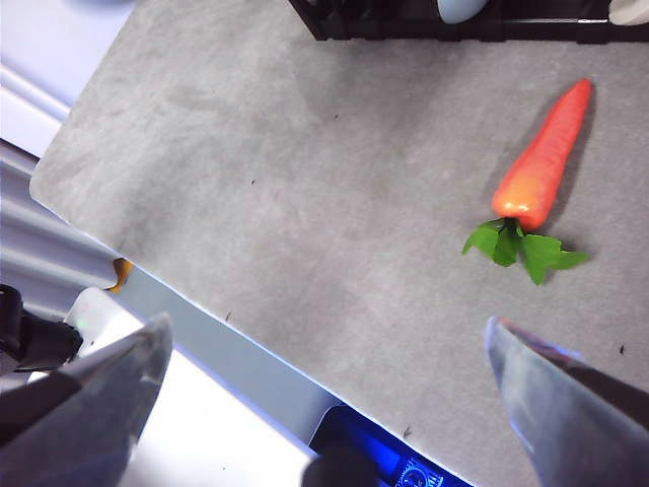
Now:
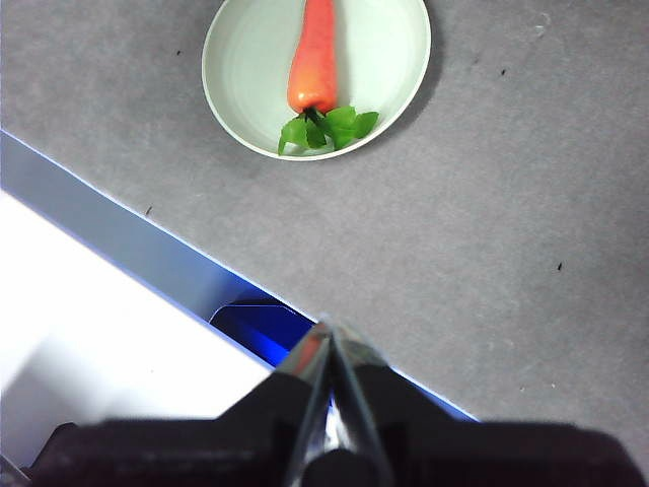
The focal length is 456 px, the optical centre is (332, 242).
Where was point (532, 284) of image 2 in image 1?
hidden
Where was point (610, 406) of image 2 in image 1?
out of view
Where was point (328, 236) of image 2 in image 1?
[379, 331]
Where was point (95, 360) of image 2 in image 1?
[182, 457]
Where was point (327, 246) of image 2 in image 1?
[378, 341]
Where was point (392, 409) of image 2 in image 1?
on the gripper
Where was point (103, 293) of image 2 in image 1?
[191, 394]
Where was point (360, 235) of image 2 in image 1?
[409, 329]
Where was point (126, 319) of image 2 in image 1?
[207, 417]
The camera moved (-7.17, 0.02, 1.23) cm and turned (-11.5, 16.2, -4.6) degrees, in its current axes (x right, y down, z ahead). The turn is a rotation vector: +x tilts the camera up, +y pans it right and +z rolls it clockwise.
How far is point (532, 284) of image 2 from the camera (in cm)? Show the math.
Same point in image 1: hidden, so can't triangulate
Estimated depth: about 34.6 cm
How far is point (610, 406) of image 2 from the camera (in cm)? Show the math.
Same point in image 1: out of view, so can't triangulate
Estimated depth: about 32.1 cm
